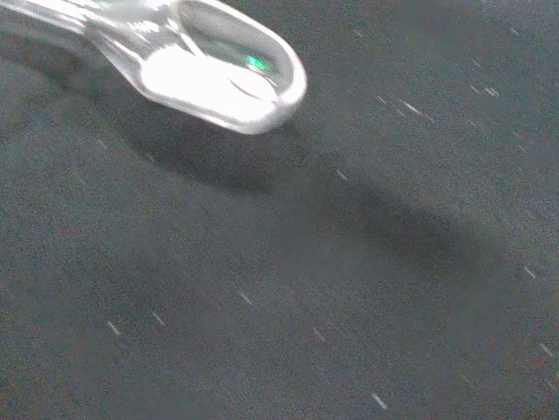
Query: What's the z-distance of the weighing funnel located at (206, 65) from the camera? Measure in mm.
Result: Around 176mm.
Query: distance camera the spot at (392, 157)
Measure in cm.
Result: Around 18cm.
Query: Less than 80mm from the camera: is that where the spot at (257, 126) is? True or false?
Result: false
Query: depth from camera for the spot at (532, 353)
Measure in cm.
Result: It's about 14cm away.
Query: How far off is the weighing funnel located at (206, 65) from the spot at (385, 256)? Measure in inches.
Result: Around 3in, point to point.
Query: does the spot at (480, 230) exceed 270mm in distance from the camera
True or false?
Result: false
